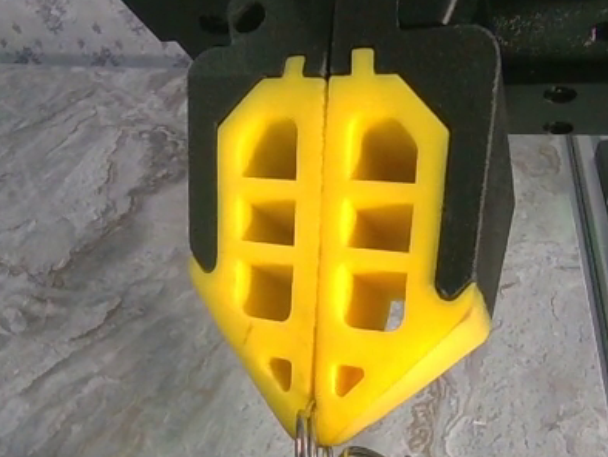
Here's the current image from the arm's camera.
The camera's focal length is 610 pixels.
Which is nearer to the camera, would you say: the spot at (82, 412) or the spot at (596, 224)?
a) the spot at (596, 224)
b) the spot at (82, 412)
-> b)
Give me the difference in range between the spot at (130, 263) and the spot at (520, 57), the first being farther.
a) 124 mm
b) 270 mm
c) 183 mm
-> b)
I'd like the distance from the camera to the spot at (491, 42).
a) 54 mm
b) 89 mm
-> b)
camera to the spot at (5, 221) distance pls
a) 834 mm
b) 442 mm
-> b)
